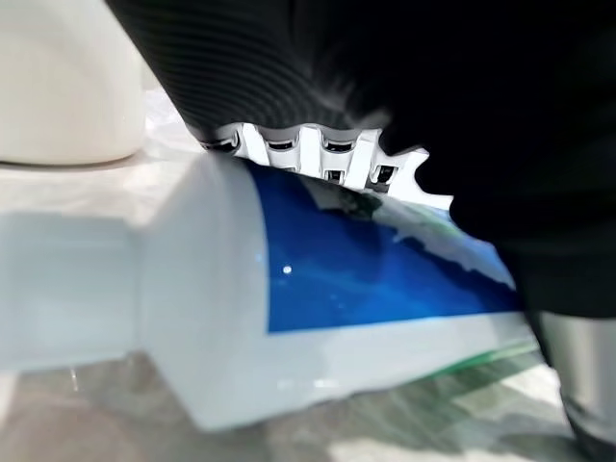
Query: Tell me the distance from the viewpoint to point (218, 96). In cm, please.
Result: 7.6 cm
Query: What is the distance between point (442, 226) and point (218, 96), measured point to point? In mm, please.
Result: 75 mm
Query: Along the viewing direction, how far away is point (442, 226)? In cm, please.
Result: 9.5 cm
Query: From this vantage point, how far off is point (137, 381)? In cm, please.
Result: 10.6 cm
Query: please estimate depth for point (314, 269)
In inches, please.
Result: 2.9 in
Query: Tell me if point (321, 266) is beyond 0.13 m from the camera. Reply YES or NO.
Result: NO
